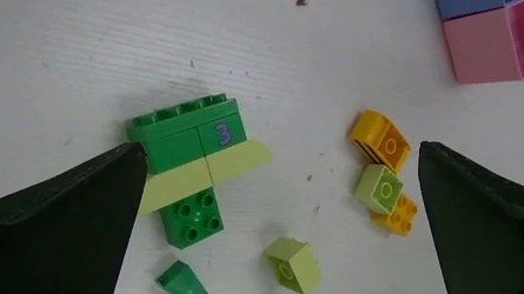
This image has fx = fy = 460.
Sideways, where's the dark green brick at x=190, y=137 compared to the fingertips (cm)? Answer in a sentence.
Measured sideways from the fingers, the position of the dark green brick at x=190, y=137 is 5.8 centimeters left.
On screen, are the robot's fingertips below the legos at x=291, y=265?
No.
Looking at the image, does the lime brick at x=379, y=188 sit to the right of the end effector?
Yes.
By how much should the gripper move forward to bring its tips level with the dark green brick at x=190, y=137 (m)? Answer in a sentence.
The gripper's remaining advance to be level with the dark green brick at x=190, y=137 is 0.076 meters.
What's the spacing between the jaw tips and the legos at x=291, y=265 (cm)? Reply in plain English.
Straight-line range from the fingertips to the legos at x=291, y=265: 19.3 centimeters.
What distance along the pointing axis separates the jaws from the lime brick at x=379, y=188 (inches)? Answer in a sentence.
Only counting the approach direction, the lime brick at x=379, y=188 is forward of the fingertip plane by 4.2 inches.
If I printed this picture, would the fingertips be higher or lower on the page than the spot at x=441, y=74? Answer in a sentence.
The fingertips are lower in the picture.
